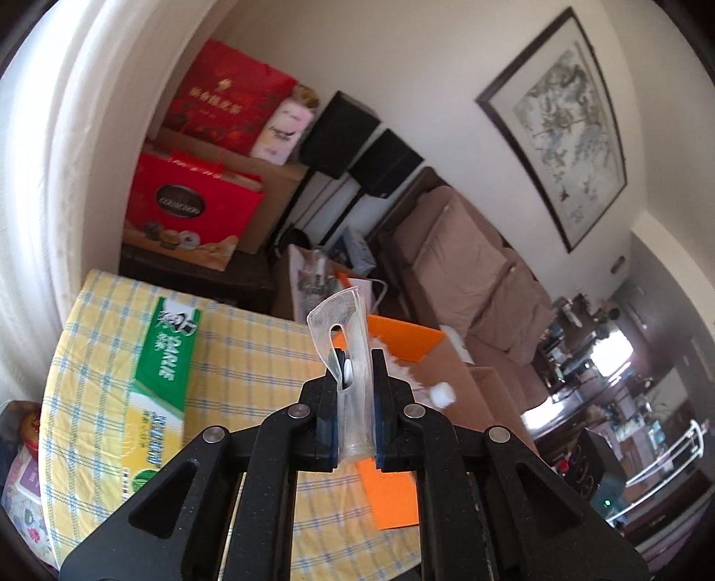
nearer the camera? the surface at column 569, row 431 or the surface at column 321, row 76
Answer: the surface at column 321, row 76
Work out how far the surface at column 450, row 98 is from the camera's viewpoint. Give it in meters.
Answer: about 0.883 m
Is it the case that the surface at column 583, row 234 is closer to the camera than the surface at column 324, row 126?
Answer: no
Report the depth value at the surface at column 515, row 187. Give it in meters.
Answer: about 1.273 m
